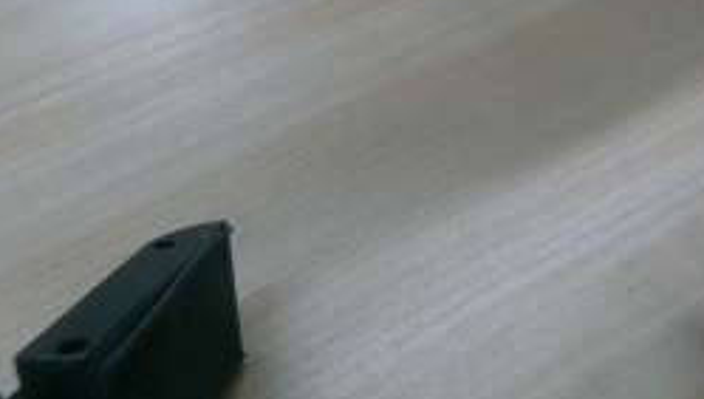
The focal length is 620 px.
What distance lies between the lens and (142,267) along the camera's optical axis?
0.081 metres

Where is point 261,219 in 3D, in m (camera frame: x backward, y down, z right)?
(-0.124, 0.004, -0.017)

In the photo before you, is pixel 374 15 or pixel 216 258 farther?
pixel 374 15

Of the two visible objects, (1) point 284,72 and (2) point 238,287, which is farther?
(1) point 284,72

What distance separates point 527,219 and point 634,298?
0.082 feet

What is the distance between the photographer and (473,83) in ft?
0.442

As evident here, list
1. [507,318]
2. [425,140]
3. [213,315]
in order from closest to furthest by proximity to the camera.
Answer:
1. [213,315]
2. [507,318]
3. [425,140]

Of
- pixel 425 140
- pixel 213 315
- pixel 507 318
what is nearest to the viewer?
pixel 213 315

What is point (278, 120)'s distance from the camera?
5.32 inches

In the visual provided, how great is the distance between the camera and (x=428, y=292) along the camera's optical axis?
11.3 cm

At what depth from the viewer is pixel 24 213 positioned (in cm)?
13.0

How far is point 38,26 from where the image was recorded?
15.5cm

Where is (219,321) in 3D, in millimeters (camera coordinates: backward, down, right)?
(-89, 17, -18)

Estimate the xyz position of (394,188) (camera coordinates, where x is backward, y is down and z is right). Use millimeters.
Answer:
(-124, -2, 9)

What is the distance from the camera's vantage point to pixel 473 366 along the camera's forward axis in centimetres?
10.5

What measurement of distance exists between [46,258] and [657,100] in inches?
5.06

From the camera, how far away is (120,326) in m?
0.070

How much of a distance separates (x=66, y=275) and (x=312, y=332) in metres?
0.048

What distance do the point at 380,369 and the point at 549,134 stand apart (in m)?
0.060

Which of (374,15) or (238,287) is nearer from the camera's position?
(238,287)

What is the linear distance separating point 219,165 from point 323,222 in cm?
2.6

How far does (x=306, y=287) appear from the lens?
0.116 meters
